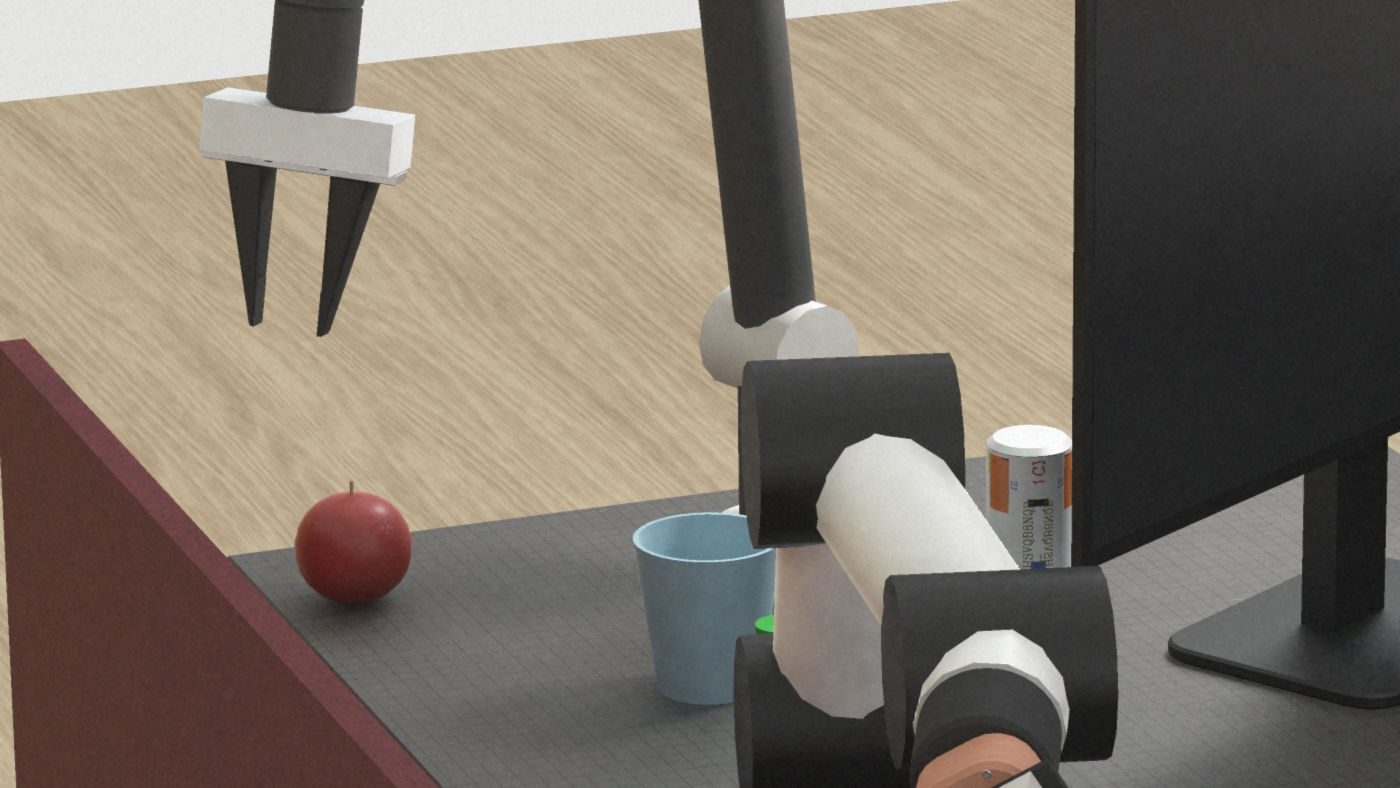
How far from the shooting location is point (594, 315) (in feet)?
24.562

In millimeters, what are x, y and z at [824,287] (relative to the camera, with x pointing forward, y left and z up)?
(7583, -148, 127)

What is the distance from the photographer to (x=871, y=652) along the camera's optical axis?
11.472 feet

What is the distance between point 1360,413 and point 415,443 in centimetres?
322.1

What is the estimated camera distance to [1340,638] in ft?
12.909

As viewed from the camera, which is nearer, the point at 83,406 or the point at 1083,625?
the point at 1083,625

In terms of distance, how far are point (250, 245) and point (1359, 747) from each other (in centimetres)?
72.2

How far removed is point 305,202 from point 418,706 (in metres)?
4.119

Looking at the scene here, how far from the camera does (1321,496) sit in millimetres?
3926

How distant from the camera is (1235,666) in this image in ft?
12.782

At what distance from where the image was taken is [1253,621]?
3.965 m

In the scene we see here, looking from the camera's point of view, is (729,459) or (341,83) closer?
(341,83)

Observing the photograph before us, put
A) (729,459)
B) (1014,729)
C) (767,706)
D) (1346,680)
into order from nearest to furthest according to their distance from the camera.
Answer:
(1014,729)
(767,706)
(1346,680)
(729,459)

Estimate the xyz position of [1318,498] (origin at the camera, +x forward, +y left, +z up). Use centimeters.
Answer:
(392.8, -38.1, -6.4)

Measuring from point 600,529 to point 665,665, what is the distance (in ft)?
1.051

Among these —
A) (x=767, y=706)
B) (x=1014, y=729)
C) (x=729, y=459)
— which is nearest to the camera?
(x=1014, y=729)

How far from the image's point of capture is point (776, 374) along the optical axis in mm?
3432

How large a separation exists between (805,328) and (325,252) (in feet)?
1.239

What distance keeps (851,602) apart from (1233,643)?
1.700 ft

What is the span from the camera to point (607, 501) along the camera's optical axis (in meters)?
6.846

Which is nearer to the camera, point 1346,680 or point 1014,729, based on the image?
point 1014,729

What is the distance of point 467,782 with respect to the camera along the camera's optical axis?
374.8cm

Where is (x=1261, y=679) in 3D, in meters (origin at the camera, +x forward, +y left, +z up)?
(3.885, -0.342, -0.174)
